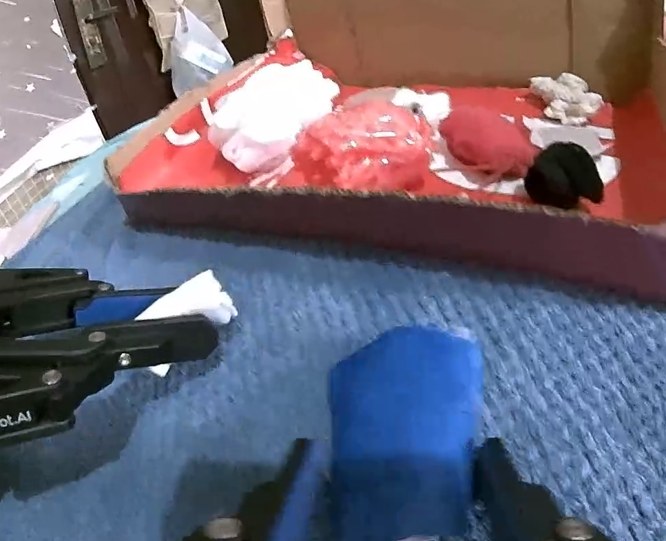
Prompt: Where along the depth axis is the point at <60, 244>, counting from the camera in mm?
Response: Depth: 349 mm.

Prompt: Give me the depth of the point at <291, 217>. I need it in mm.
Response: I'd estimate 208 mm.

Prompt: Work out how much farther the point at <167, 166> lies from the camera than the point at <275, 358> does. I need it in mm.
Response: 149 mm, approximately.

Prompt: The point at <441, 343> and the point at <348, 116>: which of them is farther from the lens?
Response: Farther: the point at <348, 116>

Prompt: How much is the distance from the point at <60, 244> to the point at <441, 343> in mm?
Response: They're about 376 mm apart.

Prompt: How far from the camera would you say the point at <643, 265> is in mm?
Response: Its depth is about 125 mm.

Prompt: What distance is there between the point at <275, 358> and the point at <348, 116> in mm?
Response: Close to 119 mm.

